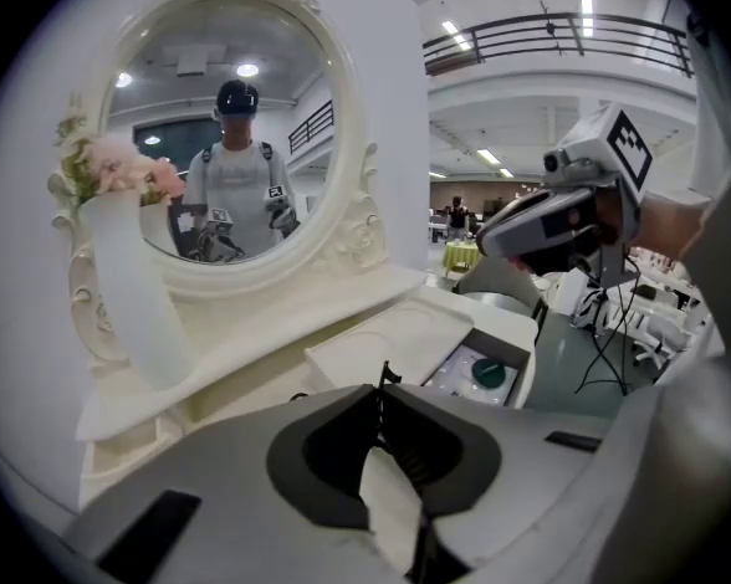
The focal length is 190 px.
The scene depth at point [381, 215] is 488 mm.
Between point [381, 215] and point [485, 182], the distance is 4809 mm.
Of point [489, 183] and point [348, 220], the one farther from the camera is point [489, 183].
